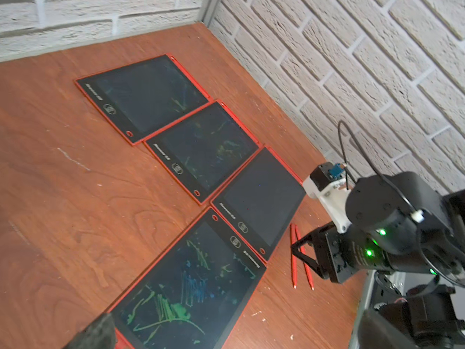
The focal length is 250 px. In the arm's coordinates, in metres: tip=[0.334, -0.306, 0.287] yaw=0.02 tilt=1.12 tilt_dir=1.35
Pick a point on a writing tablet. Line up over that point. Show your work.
Writing tablet: pixel (176, 313)
Where the gripper would land: (139, 343)
Gap right in the picture ≈ 0.040 m
Gap up in the picture ≈ 0.032 m
Picture right, in the arm's axes = (cos(yaw), sin(yaw)) = (cos(0.02), sin(0.02)) = (1.000, 0.020)
Picture up, in the arm's axes = (-sin(yaw), cos(yaw)) = (-0.020, 1.000)
Move = gap right × picture right + gap up × picture up = 0.040 × (1.000, 0.020) + 0.032 × (-0.020, 1.000) = (0.039, 0.033) m
New position = tip + move = (0.334, -0.306) + (0.039, 0.033) = (0.373, -0.273) m
Distance to move = √(0.039² + 0.033²) = 0.051 m
Already lined up (within 0.02 m)? 0.051 ≥ 0.02, so no
